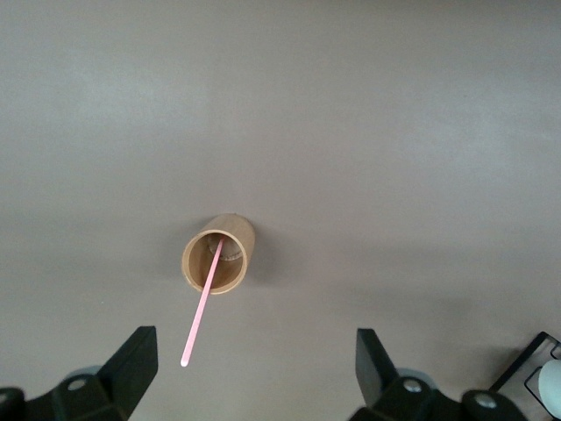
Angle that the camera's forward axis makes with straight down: 9 degrees
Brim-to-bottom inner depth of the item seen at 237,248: 11.7 centimeters
